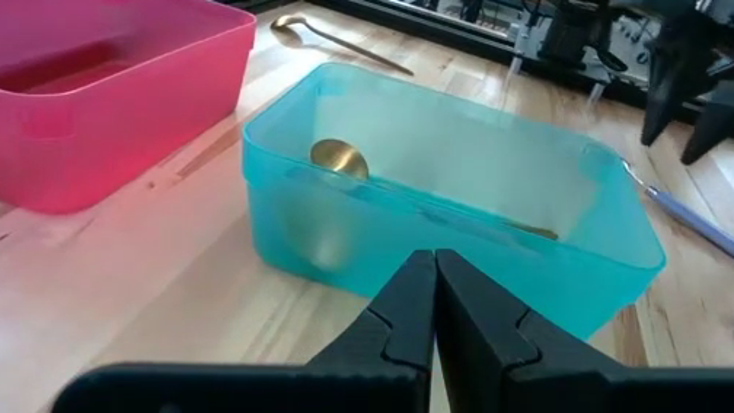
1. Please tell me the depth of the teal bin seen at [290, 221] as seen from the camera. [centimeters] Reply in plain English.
The z-distance from the camera to the teal bin seen at [290, 221] is 21.1 centimeters.
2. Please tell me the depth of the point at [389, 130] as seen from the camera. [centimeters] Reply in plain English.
The z-distance from the camera to the point at [389, 130] is 30.7 centimeters.
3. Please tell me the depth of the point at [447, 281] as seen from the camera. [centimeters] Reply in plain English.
The z-distance from the camera to the point at [447, 281] is 8.6 centimeters.
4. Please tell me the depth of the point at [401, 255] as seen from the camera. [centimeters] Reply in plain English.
The z-distance from the camera to the point at [401, 255] is 20.5 centimeters.
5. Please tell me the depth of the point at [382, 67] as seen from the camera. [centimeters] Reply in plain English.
The z-distance from the camera to the point at [382, 67] is 50.3 centimeters.
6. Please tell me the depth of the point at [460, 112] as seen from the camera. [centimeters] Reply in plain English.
The z-distance from the camera to the point at [460, 112] is 29.1 centimeters.
